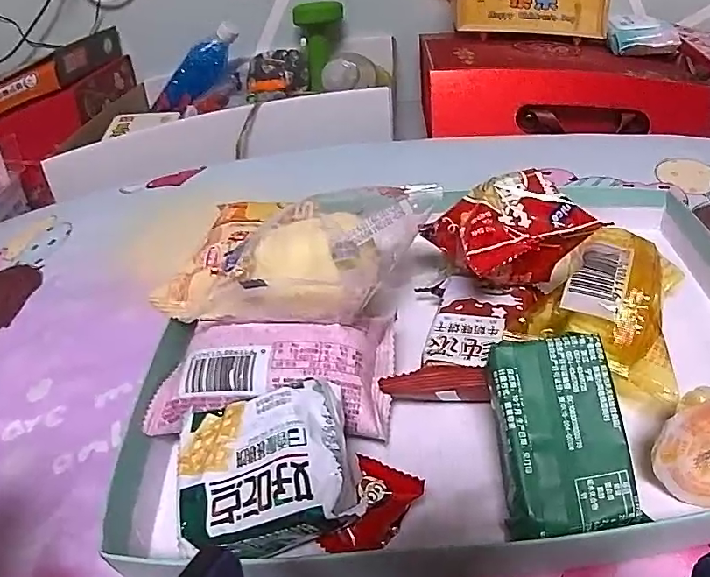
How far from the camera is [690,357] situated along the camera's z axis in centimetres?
22.4

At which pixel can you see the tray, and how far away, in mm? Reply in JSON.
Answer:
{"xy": [364, 566], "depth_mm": 154}

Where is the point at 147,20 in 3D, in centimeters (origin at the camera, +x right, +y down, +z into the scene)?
(-35.1, -44.4, 75.8)

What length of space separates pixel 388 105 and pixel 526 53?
0.698 ft

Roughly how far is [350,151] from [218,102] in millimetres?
306

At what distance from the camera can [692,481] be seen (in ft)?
0.521

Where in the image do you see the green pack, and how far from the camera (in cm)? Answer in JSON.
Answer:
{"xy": [561, 440], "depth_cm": 16.3}

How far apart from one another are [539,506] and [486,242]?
4.42 inches

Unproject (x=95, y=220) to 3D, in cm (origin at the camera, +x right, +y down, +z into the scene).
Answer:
(-24.0, -7.1, 45.6)

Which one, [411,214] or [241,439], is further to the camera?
[411,214]

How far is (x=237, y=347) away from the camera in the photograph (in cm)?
22.2

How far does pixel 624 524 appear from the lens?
0.146 m

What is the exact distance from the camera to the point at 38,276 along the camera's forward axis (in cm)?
39.9

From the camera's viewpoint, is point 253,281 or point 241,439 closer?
point 241,439

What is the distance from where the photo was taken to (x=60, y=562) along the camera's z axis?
190 mm

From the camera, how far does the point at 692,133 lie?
1.700ft

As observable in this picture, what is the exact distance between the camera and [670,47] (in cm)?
56.4

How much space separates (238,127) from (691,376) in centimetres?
47.0

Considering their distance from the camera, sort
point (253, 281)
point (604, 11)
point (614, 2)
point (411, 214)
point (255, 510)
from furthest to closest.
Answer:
point (614, 2) → point (604, 11) → point (411, 214) → point (253, 281) → point (255, 510)
